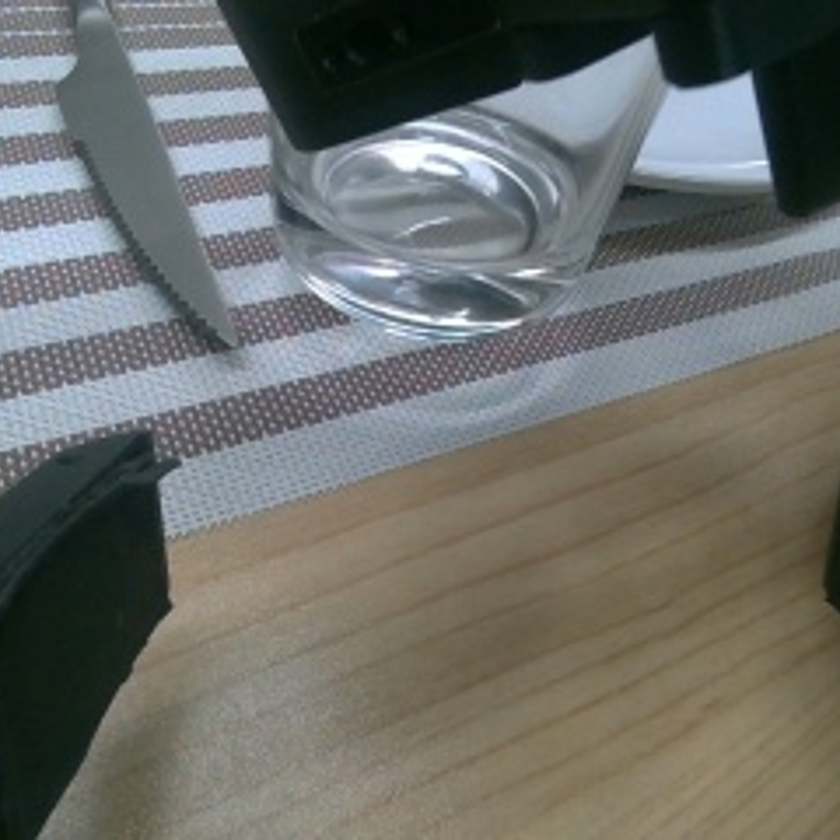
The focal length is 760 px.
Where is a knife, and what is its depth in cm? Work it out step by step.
Pixel: (99, 96)
Opposite edges: (107, 192), (169, 167)
Size in the image = √((169 − 107)² + (192 − 167)²) = 67 px
Physical size ≈ 1.6 cm
Depth = focal length × physical size ÷ size in the image = 760 × 1.6 ÷ 67 = 18.1 cm
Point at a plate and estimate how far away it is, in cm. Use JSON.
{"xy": [698, 117], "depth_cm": 24.1}
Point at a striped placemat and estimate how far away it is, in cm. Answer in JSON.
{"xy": [29, 351], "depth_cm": 14.4}
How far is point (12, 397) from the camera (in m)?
0.14
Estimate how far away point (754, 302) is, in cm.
19.7
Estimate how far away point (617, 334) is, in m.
0.18
